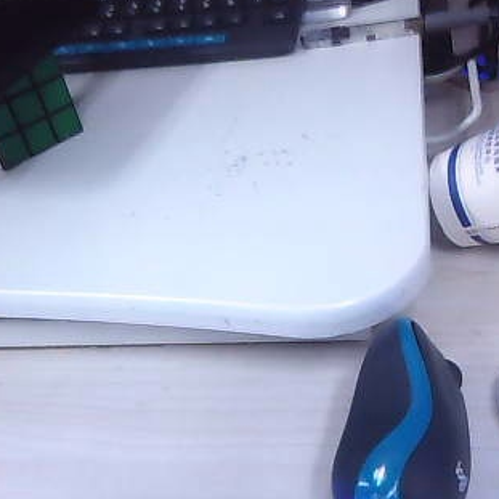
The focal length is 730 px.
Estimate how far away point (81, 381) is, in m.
0.382
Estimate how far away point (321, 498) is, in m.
0.302
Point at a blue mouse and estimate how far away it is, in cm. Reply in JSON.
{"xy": [400, 480], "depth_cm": 24.4}
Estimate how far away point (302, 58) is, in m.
0.497
